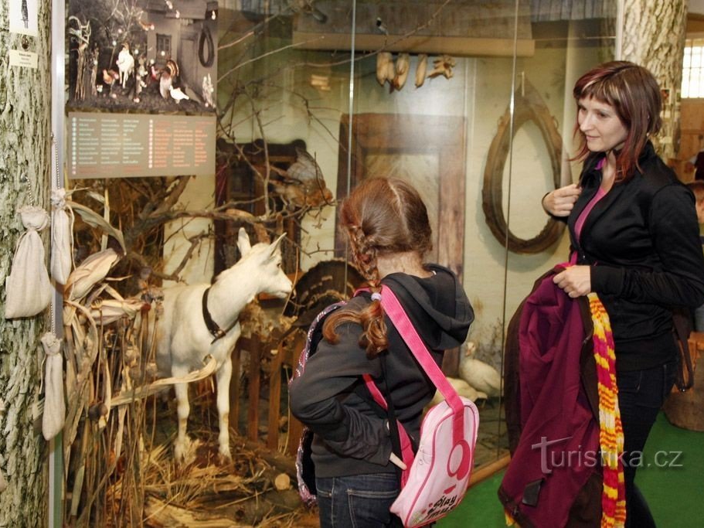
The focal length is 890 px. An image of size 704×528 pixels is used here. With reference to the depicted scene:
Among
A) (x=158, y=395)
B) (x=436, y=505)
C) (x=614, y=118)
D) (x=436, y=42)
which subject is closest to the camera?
(x=436, y=505)

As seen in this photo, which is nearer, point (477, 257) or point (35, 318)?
point (35, 318)

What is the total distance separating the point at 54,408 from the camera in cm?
227

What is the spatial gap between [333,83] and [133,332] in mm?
1070

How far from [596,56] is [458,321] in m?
2.60

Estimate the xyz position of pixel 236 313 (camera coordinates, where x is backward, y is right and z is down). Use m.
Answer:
(-2.87, -0.38, 0.16)

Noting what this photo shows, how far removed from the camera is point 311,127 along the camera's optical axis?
116 inches

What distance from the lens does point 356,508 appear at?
1.80 meters

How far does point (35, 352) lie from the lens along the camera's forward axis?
2240 millimetres

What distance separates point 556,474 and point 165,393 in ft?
3.96

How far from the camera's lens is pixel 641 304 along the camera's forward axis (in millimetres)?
2264

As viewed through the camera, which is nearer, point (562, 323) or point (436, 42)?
point (562, 323)

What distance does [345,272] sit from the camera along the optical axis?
3072 mm

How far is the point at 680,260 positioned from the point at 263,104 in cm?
138

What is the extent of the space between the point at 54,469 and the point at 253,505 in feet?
2.59

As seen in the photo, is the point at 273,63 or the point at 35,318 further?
the point at 273,63

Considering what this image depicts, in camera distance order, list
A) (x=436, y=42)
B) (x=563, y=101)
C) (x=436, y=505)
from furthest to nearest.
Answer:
1. (x=563, y=101)
2. (x=436, y=42)
3. (x=436, y=505)

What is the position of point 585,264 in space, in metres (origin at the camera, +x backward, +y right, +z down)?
(-2.37, 0.62, 0.00)

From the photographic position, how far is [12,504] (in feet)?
7.34

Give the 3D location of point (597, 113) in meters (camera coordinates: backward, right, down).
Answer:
(-2.23, 0.62, -0.38)

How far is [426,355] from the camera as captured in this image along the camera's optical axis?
5.68 ft

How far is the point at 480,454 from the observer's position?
13.0 ft

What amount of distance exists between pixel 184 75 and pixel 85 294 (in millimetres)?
709
